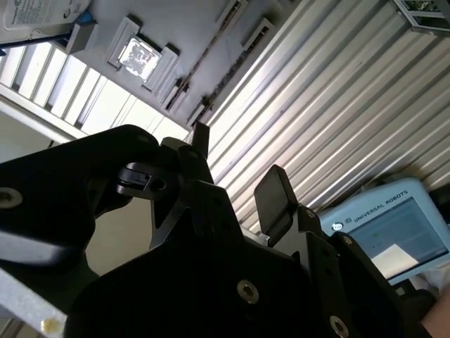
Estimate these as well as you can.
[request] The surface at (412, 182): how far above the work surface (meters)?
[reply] Its height is 0.034 m.
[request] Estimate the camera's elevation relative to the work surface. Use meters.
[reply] It's 0.337 m up.
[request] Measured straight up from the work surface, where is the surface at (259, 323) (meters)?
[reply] It's 0.305 m up.
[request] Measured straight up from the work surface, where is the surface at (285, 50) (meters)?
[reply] Its height is 0.000 m.
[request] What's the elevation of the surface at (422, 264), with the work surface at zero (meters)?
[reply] Its height is 0.035 m.
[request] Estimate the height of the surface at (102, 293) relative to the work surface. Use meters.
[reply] It's 0.302 m up.
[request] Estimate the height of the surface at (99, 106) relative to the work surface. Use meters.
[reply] It's 0.000 m up.
